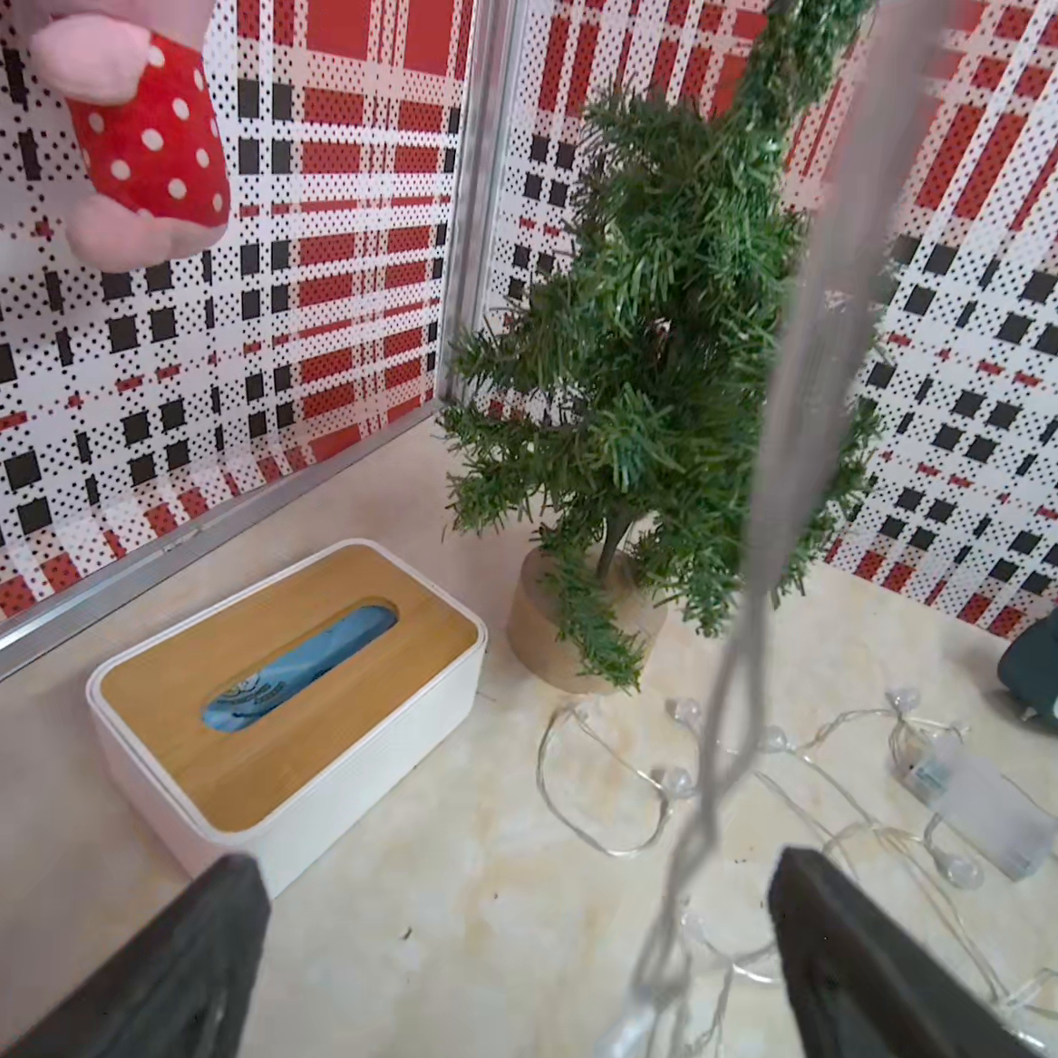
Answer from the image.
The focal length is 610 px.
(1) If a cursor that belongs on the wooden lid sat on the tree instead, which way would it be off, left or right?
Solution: Right
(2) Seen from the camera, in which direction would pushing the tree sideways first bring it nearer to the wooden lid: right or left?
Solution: Left
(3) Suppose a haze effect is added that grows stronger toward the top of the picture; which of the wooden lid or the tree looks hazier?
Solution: The tree
